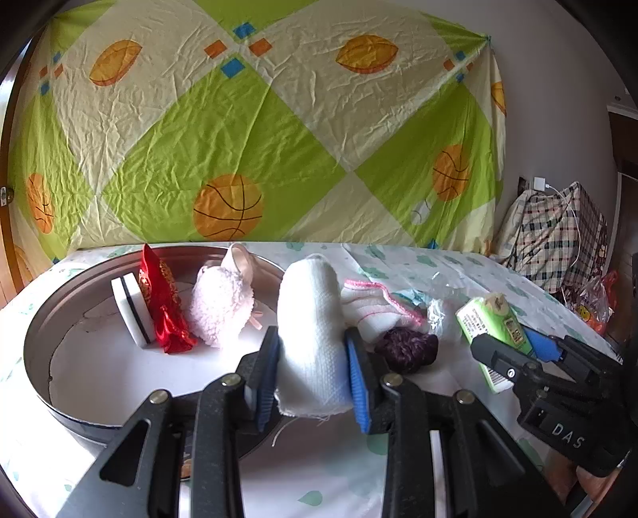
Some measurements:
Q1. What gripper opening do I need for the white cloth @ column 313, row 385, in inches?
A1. 1.1 inches

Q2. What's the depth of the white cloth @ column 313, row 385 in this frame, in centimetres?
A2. 9.4 centimetres

